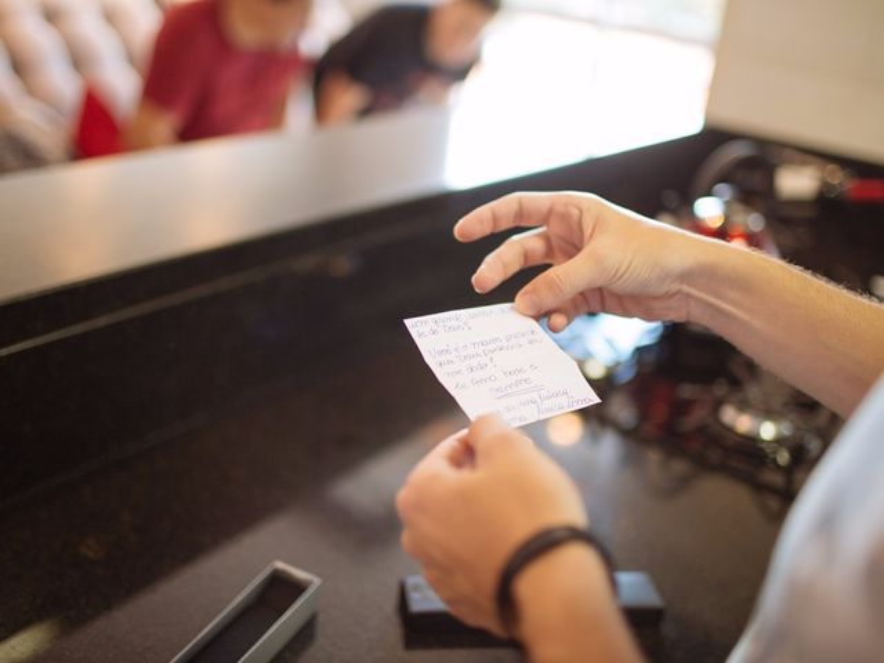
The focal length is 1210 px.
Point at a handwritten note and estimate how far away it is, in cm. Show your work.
Location: (500, 363)
Edge pixels: (405, 322), (594, 404)
Size in pixels = sqrt((594 - 405)^2 + (404 - 322)^2) = 206 px
True size: about 14.0 cm
Distance from the camera = focal length * true size / size in pixels = 1210 * 14.0 / 206 = 82.2 cm
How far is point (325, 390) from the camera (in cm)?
120.6
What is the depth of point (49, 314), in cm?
94.3
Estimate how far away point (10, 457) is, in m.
0.973
